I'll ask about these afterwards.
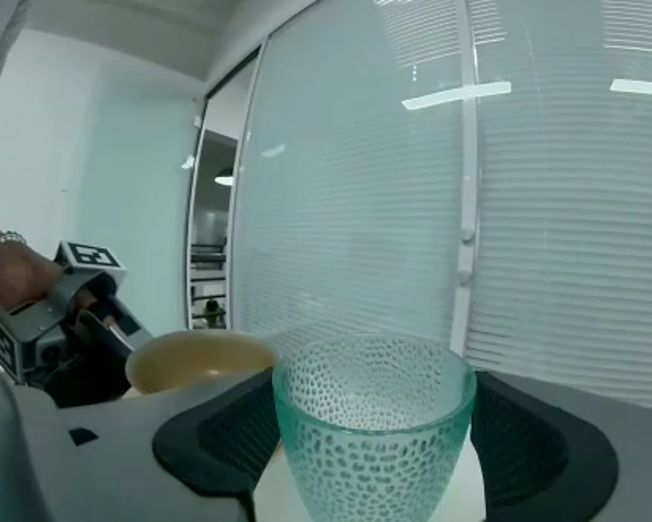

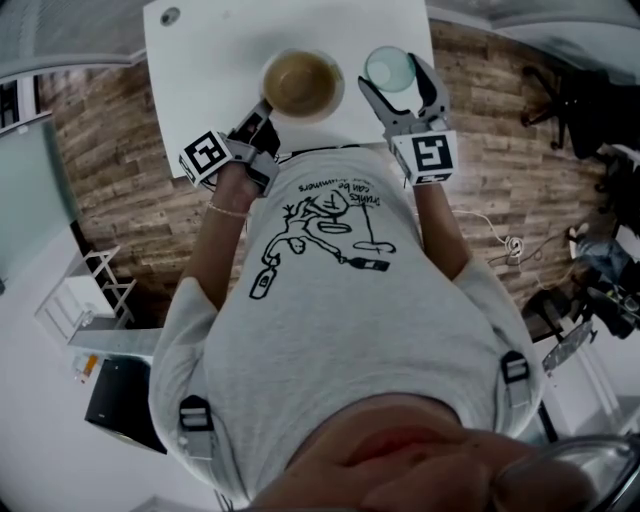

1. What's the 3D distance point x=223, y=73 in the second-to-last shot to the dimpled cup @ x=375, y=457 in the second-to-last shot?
About 213.2 centimetres.
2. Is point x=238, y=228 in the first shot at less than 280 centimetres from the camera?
Yes.
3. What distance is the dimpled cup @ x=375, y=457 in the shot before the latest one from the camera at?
About 5.9 centimetres.
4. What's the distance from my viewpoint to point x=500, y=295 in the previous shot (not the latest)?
About 43.0 centimetres.
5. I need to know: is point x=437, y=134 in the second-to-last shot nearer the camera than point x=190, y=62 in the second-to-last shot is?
Yes.
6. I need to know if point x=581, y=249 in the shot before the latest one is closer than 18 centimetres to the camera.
No.
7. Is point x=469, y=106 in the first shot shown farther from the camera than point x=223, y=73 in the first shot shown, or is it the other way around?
Point x=223, y=73 in the first shot shown.
